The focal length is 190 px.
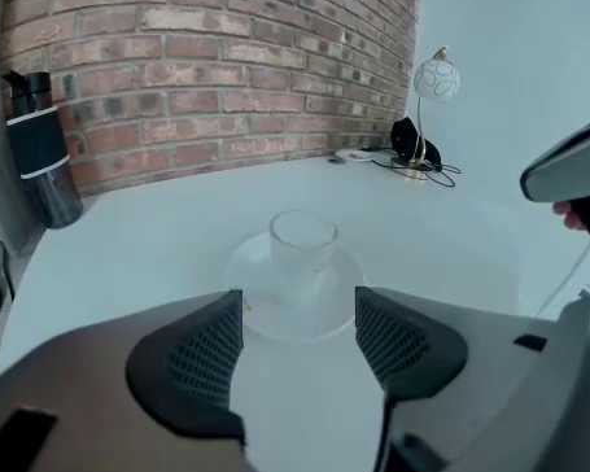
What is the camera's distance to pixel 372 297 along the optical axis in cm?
8.1

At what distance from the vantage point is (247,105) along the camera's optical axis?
0.395 meters

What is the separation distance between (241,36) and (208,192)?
0.356m

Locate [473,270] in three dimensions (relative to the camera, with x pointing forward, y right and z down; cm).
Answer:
(24.7, 27.9, 6.6)

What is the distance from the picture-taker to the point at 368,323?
0.278ft

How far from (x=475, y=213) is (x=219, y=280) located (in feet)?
1.932

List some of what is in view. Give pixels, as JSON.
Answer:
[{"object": "cup", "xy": [302, 244]}, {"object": "brick wall", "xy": [209, 23]}]

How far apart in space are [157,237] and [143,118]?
25.7 cm

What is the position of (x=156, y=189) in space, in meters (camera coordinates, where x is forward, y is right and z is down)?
(0.354, -0.291, -0.086)

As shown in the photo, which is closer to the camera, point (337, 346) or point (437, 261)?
point (337, 346)

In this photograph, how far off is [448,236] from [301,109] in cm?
48.6

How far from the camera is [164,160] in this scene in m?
0.363

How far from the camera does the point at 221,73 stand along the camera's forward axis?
1.040ft

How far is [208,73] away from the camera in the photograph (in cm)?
30.4

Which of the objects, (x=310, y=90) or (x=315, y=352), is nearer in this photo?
(x=315, y=352)

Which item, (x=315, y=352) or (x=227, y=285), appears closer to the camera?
(x=315, y=352)

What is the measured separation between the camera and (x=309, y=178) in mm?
463

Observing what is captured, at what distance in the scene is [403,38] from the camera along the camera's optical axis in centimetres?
51.0
